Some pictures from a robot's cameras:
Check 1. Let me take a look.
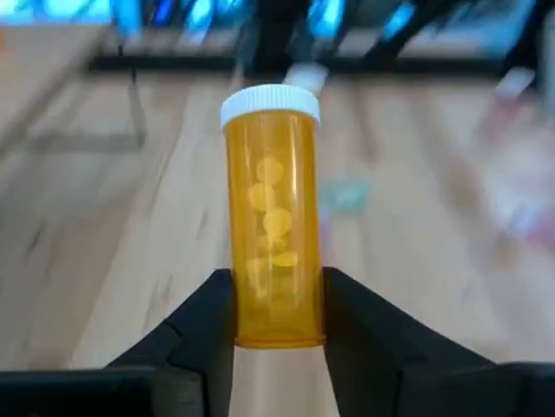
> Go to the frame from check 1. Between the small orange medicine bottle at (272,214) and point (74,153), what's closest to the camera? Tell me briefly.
The small orange medicine bottle at (272,214) is in front.
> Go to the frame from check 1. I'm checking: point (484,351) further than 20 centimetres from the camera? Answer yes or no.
Yes
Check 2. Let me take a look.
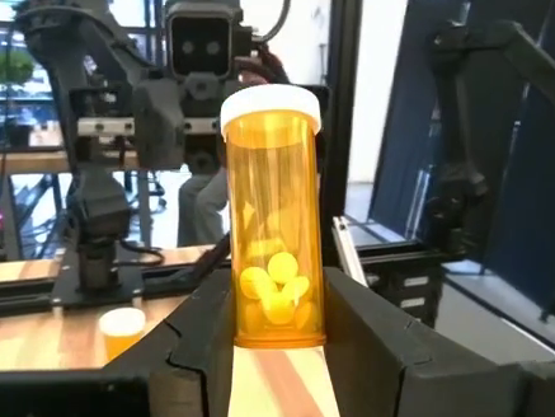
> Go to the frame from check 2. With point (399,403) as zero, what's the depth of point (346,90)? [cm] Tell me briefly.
Roughly 54.7 centimetres farther from the camera.
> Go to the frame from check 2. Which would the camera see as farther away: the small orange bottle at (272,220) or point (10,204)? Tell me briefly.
That would be point (10,204).
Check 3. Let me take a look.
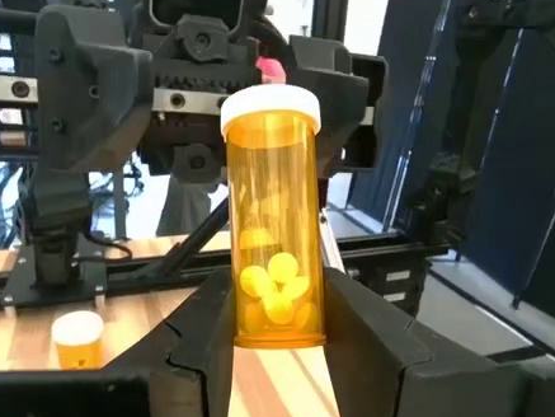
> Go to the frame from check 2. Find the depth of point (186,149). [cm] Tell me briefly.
The depth is 30.1 centimetres.
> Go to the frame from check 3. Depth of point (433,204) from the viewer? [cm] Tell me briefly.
It's about 72.1 centimetres away.
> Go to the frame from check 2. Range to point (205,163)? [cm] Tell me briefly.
That's 31.1 centimetres.
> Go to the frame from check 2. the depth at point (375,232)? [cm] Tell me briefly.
I'd say 345.4 centimetres.
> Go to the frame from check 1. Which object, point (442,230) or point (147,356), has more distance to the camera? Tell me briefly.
Farther: point (442,230)
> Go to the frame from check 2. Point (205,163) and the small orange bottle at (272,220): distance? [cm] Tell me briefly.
I get 22.7 centimetres.
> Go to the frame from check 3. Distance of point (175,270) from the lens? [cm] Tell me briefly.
57.1 centimetres.
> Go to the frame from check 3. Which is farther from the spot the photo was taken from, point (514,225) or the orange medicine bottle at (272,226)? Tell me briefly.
That's point (514,225).
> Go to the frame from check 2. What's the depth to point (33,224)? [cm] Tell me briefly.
About 216.4 centimetres.
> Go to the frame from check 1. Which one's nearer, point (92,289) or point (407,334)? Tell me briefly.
Point (407,334) is nearer the lens.
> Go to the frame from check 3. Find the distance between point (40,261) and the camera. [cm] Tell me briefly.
Maybe 48.6 centimetres.
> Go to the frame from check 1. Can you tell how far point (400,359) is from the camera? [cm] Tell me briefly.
The depth is 6.3 centimetres.
